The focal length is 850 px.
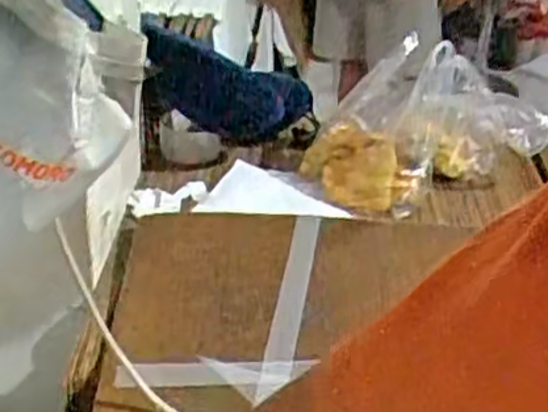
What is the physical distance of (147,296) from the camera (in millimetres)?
902

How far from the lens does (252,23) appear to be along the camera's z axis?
2.384 m

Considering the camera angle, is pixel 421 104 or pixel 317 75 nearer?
pixel 421 104

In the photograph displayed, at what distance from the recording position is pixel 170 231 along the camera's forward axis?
0.997 metres

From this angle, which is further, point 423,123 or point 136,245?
point 423,123

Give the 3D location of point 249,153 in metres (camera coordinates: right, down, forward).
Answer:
(-0.036, -0.076, 1.238)

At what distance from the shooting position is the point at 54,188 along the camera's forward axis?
480 millimetres

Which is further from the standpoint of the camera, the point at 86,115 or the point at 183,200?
the point at 183,200

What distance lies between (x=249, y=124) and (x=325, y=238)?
0.867ft

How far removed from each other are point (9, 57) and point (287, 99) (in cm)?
76.7

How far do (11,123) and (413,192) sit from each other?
72.1 cm

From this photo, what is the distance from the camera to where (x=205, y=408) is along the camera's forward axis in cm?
77.9

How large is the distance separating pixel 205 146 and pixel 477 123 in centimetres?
37.9

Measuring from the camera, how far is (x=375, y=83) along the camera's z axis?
3.728 ft

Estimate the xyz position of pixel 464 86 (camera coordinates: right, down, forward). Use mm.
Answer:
(267, -168, 1186)

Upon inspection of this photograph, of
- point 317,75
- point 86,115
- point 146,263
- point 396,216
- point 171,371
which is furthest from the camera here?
point 317,75

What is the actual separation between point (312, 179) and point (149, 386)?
16.95 inches

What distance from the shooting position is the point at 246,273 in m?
0.959

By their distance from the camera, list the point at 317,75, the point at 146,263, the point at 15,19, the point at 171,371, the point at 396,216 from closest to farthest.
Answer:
the point at 15,19, the point at 171,371, the point at 146,263, the point at 396,216, the point at 317,75

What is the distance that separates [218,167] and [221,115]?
8.7 centimetres

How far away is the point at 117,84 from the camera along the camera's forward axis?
0.493 metres

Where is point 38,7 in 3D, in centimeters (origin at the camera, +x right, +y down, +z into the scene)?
(-11.5, -9.7, 42.5)

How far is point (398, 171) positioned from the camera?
3.668ft
